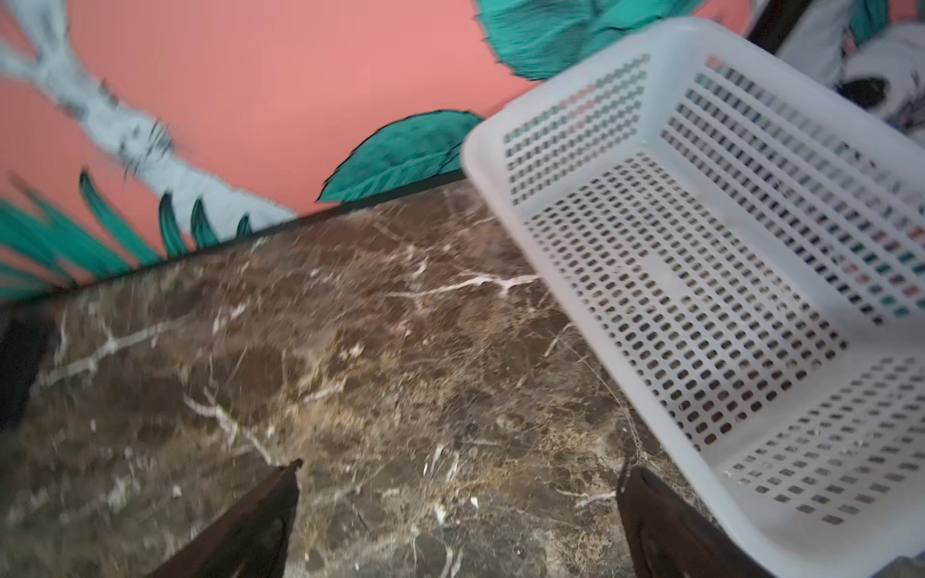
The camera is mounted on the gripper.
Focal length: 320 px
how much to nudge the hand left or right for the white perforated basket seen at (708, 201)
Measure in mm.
265 mm to the right, roughly.

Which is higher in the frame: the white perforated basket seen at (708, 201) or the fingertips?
In the frame, the white perforated basket seen at (708, 201) appears higher than the fingertips.

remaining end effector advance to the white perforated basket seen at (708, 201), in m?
That'd be 0.291 m.

